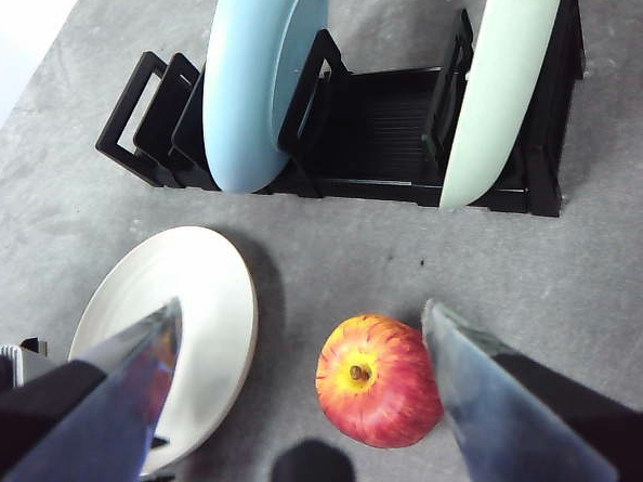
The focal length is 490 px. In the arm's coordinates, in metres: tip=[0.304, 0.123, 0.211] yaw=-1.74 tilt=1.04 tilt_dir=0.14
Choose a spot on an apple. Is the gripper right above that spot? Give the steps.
Apple: pixel (378, 378)
Where the gripper would land: (461, 441)
Offset right in the picture: about -0.025 m
Offset up in the picture: about 0.021 m
Picture right, in the arm's axes = (cos(yaw), sin(yaw)) = (cos(-1.74), sin(-1.74)) = (-0.168, -0.986)
Picture up, in the arm's axes = (-sin(yaw), cos(yaw)) = (0.986, -0.168)
Move = offset right * picture right + offset up * picture up = -0.025 * (-0.168, -0.986) + 0.021 * (0.986, -0.168) = (0.025, 0.021) m
Goal = tip + move = (0.304, 0.123) + (0.025, 0.021) = (0.329, 0.144) m
Length of the move = sqrt(0.025^2 + 0.021^2) = 0.033 m
Lined up (within 0.02 m)? 0.033 >= 0.02, so no
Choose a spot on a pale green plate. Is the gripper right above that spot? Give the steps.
Pale green plate: pixel (508, 70)
Where the gripper would land: (461, 441)
Offset right in the picture: about 0.069 m
Offset up in the picture: about 0.104 m
Picture right, in the arm's axes = (cos(yaw), sin(yaw)) = (cos(-1.74), sin(-1.74)) = (-0.168, -0.986)
Picture up, in the arm's axes = (-sin(yaw), cos(yaw)) = (0.986, -0.168)
Move = offset right * picture right + offset up * picture up = 0.069 * (-0.168, -0.986) + 0.104 * (0.986, -0.168) = (0.091, -0.086) m
Goal = tip + move = (0.304, 0.123) + (0.091, -0.086) = (0.395, 0.037) m
Length of the move = sqrt(0.091^2 + (-0.086)^2) = 0.125 m
Lined up (within 0.02 m)? 0.125 >= 0.02, so no
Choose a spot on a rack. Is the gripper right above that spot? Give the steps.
Rack: pixel (383, 125)
Where the gripper would land: (461, 441)
Offset right in the picture: about -0.018 m
Offset up in the picture: about 0.238 m
Picture right, in the arm's axes = (cos(yaw), sin(yaw)) = (cos(-1.74), sin(-1.74)) = (-0.168, -0.986)
Picture up, in the arm's axes = (-sin(yaw), cos(yaw)) = (0.986, -0.168)
Move = offset right * picture right + offset up * picture up = -0.018 * (-0.168, -0.986) + 0.238 * (0.986, -0.168) = (0.238, -0.022) m
Goal = tip + move = (0.304, 0.123) + (0.238, -0.022) = (0.542, 0.101) m
Length of the move = sqrt(0.238^2 + (-0.022)^2) = 0.239 m
Lined up (within 0.02 m)? 0.239 >= 0.02, so no
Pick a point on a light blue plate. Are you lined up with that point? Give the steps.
Light blue plate: pixel (265, 70)
Where the gripper would land: (461, 441)
Offset right in the picture: about -0.050 m
Offset up in the picture: about 0.179 m
Picture right, in the arm's axes = (cos(yaw), sin(yaw)) = (cos(-1.74), sin(-1.74)) = (-0.168, -0.986)
Picture up, in the arm's axes = (-sin(yaw), cos(yaw)) = (0.986, -0.168)
Move = offset right * picture right + offset up * picture up = -0.050 * (-0.168, -0.986) + 0.179 * (0.986, -0.168) = (0.185, 0.019) m
Goal = tip + move = (0.304, 0.123) + (0.185, 0.019) = (0.489, 0.142) m
Length of the move = sqrt(0.185^2 + 0.019^2) = 0.186 m
Lined up (within 0.02 m)? 0.186 >= 0.02, so no
